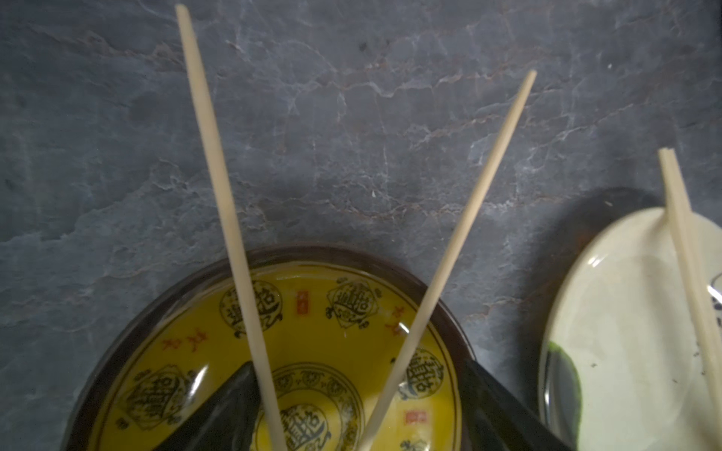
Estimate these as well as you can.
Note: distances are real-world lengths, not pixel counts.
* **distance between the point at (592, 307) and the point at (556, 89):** 10.9 centimetres
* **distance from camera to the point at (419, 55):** 11.8 centimetres
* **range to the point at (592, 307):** 13.2 centimetres
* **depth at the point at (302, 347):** 10.5 centimetres
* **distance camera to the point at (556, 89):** 13.4 centimetres
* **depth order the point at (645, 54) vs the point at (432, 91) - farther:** The point at (645, 54)
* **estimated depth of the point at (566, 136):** 13.5 centimetres
